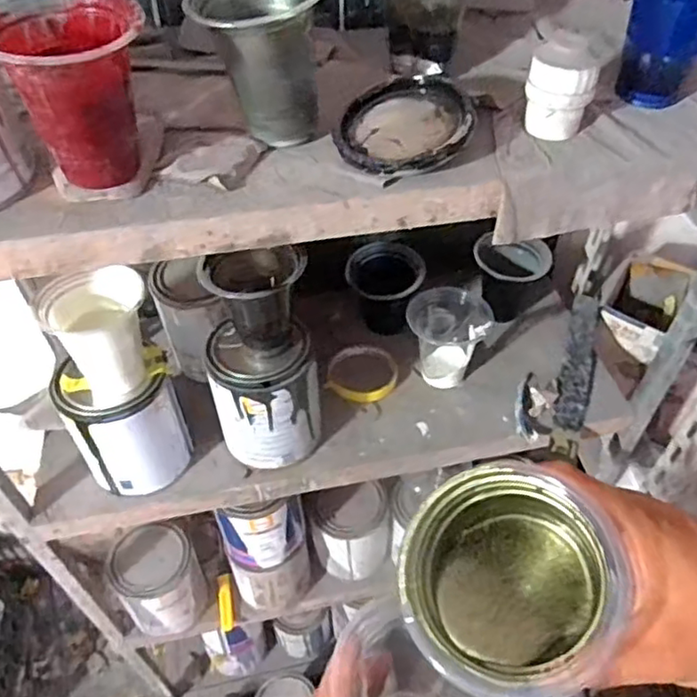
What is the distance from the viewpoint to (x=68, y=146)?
39.1 centimetres

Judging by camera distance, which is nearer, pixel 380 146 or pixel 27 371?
pixel 380 146

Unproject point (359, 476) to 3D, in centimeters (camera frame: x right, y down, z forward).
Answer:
(1.2, 13.8, 68.6)

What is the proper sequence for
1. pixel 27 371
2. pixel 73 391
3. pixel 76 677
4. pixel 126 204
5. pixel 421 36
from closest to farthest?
pixel 126 204
pixel 421 36
pixel 73 391
pixel 27 371
pixel 76 677

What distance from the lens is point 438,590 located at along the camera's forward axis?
282mm

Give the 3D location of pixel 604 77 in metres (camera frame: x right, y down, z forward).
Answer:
(0.212, -0.224, 0.521)

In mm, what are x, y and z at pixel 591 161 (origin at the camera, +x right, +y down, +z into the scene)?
(170, -131, 442)

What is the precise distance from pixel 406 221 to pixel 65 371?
36.2 centimetres

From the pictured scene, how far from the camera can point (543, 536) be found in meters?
0.298

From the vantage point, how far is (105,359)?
0.565m

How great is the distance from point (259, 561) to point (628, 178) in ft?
2.024

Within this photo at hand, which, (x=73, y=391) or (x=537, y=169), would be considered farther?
(x=73, y=391)

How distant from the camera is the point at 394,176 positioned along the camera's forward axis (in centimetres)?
42.9

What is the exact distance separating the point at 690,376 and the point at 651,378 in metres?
0.152

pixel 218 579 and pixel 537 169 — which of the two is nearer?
pixel 537 169

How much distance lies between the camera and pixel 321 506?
88.9 cm

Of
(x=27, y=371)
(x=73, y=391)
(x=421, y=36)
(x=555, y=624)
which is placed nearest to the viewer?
(x=555, y=624)

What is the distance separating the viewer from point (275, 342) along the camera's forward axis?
0.596 m

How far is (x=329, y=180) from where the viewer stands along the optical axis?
43.2 cm

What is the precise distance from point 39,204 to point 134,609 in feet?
2.048

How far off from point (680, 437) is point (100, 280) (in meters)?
0.621

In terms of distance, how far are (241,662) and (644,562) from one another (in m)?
1.056

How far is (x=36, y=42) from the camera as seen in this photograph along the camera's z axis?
385 mm
